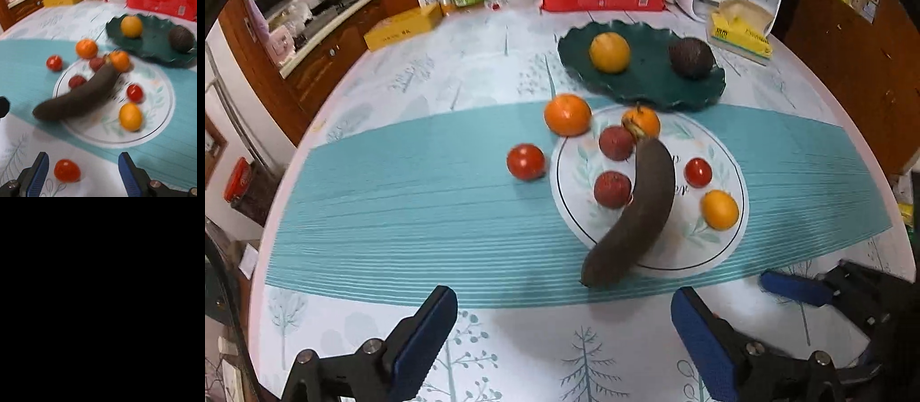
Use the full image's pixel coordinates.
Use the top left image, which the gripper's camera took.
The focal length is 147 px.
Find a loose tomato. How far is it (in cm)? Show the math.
Position in the image: (66, 170)
Opposite edges: (53, 170), (81, 171)
Span in pixels = sqrt((81 - 53)^2 + (171 - 170)^2) = 28 px
Actual span: about 3.1 cm
Depth = focal length * actual span / span in pixels = 147 * 3.1 / 28 = 16.3 cm
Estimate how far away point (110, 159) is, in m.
0.172
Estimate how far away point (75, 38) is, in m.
0.333
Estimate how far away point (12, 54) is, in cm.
35.1
